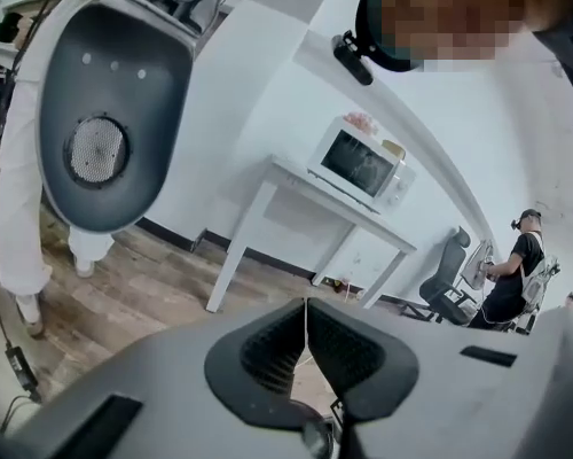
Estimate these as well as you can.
Query: Tell me the distance between the spot at pixel (462, 238) and the spot at pixel (284, 255).
A) 46.7 in B) 78.8 in
Result: B)
Query: Is it the spot at pixel (399, 270) or the spot at pixel (284, 255) that's farther from the camera?
A) the spot at pixel (284, 255) B) the spot at pixel (399, 270)
Result: A)
Query: How far back from the lens is the spot at pixel (183, 216)?
A) 57.0 in B) 38.0 in
Result: B)
Query: What's the 3D distance the spot at pixel (197, 311) to the spot at pixel (206, 129)?
A) 35.2 in B) 17.4 in C) 24.7 in
Result: A)
Query: What depth does the camera see the spot at pixel (410, 285) at?
A) 315.1 in B) 146.4 in C) 31.6 in D) 68.1 in
Result: D)
Query: The spot at pixel (197, 311): more than 10 in from the lens or not?
A) No B) Yes
Result: B)
